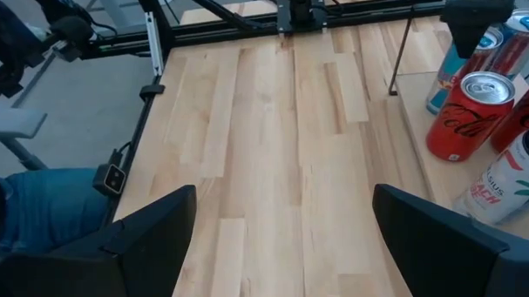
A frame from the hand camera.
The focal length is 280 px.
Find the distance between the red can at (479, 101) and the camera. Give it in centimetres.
31.7 cm.
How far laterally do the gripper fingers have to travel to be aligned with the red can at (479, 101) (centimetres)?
Right by 23.7 cm.
